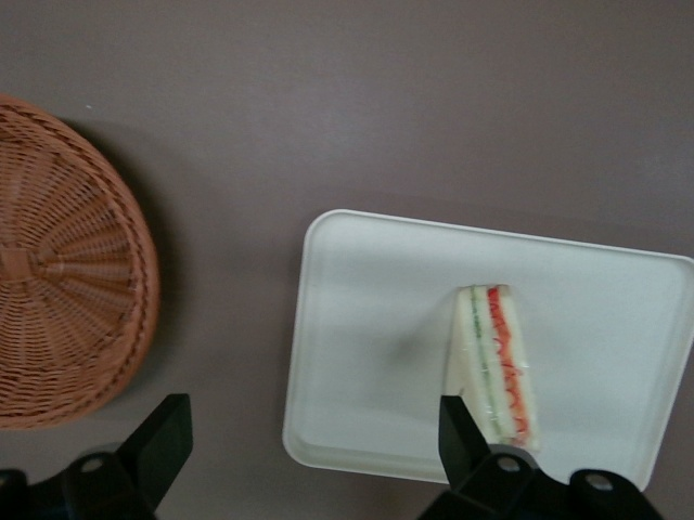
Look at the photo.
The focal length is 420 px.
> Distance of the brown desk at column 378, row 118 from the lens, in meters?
Approx. 0.372 meters.
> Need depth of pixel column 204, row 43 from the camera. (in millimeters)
Approx. 363 millimeters.
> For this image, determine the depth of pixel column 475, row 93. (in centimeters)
Approx. 36.7 centimeters.
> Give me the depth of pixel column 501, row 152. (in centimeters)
Approx. 37.6 centimeters.
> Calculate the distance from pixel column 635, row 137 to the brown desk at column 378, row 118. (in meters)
Approx. 0.229 meters.
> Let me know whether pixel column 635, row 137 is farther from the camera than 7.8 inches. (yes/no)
Yes.
